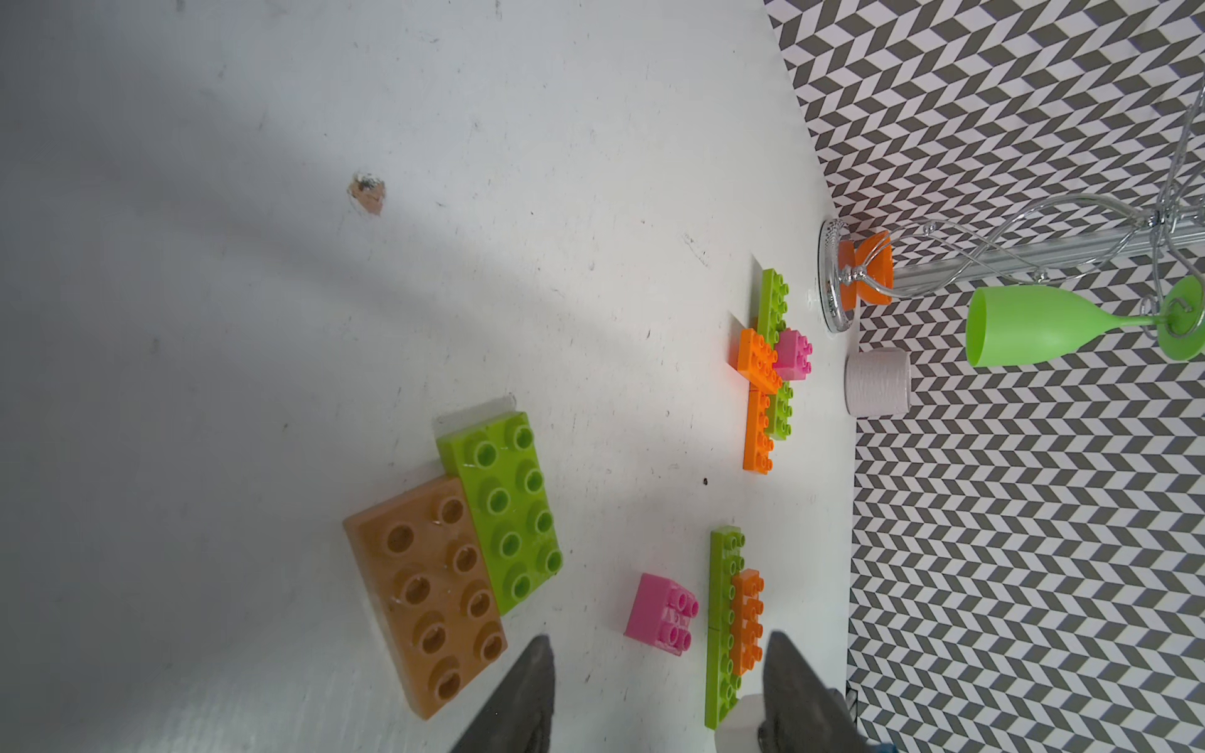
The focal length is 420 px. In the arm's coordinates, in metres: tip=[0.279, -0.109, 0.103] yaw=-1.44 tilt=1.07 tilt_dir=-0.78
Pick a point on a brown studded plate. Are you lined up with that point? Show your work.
Brown studded plate: at (427, 586)
Where the gripper would land, going straight down: (448, 579)
Gap right in the image: about -0.008 m
Gap up in the image: about 0.000 m
Image right, in the arm's axes = (cos(yaw), sin(yaw)) = (cos(-1.44), sin(-1.44)) = (0.130, -0.991)
Image up, in the arm's axes = (-sin(yaw), cos(yaw)) = (0.991, 0.130)
Move = gap right * image right + gap up * image up = -0.008 * (0.130, -0.991) + 0.000 * (0.991, 0.130) = (-0.001, 0.008) m
Target = tip + move = (0.279, -0.109) + (-0.001, 0.008) = (0.278, -0.101) m
Length of the move = sqrt((-0.001)^2 + 0.008^2) = 0.008 m
Lined up (within 0.02 m)? 0.008 < 0.02, so yes
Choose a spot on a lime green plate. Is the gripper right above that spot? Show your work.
Lime green plate: at (511, 508)
Where the gripper would land, going straight down: (448, 579)
Gap right in the image: about 0.025 m
Gap up in the image: about 0.018 m
Image right, in the arm's axes = (cos(yaw), sin(yaw)) = (cos(-1.44), sin(-1.44)) = (0.130, -0.991)
Image up, in the arm's axes = (-sin(yaw), cos(yaw)) = (0.991, 0.130)
Move = gap right * image right + gap up * image up = 0.025 * (0.130, -0.991) + 0.018 * (0.991, 0.130) = (0.021, -0.022) m
Target = tip + move = (0.279, -0.109) + (0.021, -0.022) = (0.300, -0.131) m
Length of the move = sqrt(0.021^2 + (-0.022)^2) = 0.030 m
Lined up (within 0.02 m)? 0.030 >= 0.02, so no
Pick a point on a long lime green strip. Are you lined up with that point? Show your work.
Long lime green strip: at (720, 573)
Where the gripper would land, going straight down: (448, 579)
Gap right in the image: about 0.206 m
Gap up in the image: about -0.044 m
Image right, in the arm's axes = (cos(yaw), sin(yaw)) = (cos(-1.44), sin(-1.44)) = (0.130, -0.991)
Image up, in the arm's axes = (-sin(yaw), cos(yaw)) = (0.991, 0.130)
Move = gap right * image right + gap up * image up = 0.206 * (0.130, -0.991) + (-0.044) * (0.991, 0.130) = (-0.017, -0.210) m
Target = tip + move = (0.279, -0.109) + (-0.017, -0.210) = (0.262, -0.319) m
Length of the move = sqrt((-0.017)^2 + (-0.210)^2) = 0.211 m
Lined up (within 0.02 m)? 0.211 >= 0.02, so no
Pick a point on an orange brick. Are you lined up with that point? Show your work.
Orange brick: at (747, 620)
Where the gripper would land, going straight down: (448, 579)
Gap right in the image: about 0.225 m
Gap up in the image: about -0.078 m
Image right, in the arm's axes = (cos(yaw), sin(yaw)) = (cos(-1.44), sin(-1.44)) = (0.130, -0.991)
Image up, in the arm's axes = (-sin(yaw), cos(yaw)) = (0.991, 0.130)
Move = gap right * image right + gap up * image up = 0.225 * (0.130, -0.991) + (-0.078) * (0.991, 0.130) = (-0.048, -0.233) m
Target = tip + move = (0.279, -0.109) + (-0.048, -0.233) = (0.231, -0.342) m
Length of the move = sqrt((-0.048)^2 + (-0.233)^2) = 0.238 m
Lined up (within 0.02 m)? 0.238 >= 0.02, so no
